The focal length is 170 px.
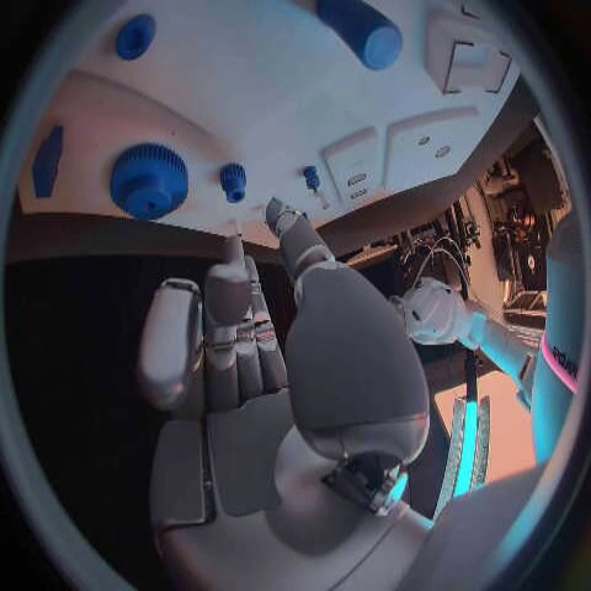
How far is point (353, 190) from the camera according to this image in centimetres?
19.1

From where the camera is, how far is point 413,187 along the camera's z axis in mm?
224

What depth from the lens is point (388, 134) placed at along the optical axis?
11.3cm

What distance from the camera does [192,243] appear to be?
220 millimetres

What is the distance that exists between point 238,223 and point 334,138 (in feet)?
0.479

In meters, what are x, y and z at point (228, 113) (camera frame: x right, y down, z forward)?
(-0.038, -0.090, 0.076)

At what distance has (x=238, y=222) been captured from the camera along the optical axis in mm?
209

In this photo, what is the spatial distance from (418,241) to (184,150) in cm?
141.7

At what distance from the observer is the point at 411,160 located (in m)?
0.144

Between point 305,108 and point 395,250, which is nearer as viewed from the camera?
point 305,108

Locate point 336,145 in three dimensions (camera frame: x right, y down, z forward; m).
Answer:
(0.042, -0.107, 0.124)

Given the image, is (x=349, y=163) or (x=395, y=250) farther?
(x=395, y=250)

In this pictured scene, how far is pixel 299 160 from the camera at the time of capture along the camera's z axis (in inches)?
5.37

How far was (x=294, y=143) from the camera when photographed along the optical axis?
11.6cm

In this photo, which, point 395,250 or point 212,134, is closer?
point 212,134

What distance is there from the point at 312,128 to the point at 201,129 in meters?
0.081

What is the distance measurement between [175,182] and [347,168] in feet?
0.516

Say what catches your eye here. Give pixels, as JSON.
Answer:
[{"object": "blue toothed gear", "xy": [148, 181]}]
